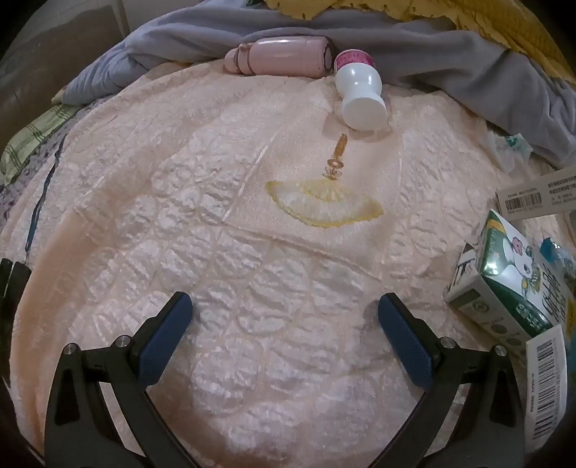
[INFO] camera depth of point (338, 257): 11 cm
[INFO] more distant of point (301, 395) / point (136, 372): point (301, 395)
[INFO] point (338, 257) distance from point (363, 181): 6 cm
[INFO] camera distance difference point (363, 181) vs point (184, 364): 5 cm
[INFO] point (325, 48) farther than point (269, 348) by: 11 cm
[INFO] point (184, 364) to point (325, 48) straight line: 32 cm
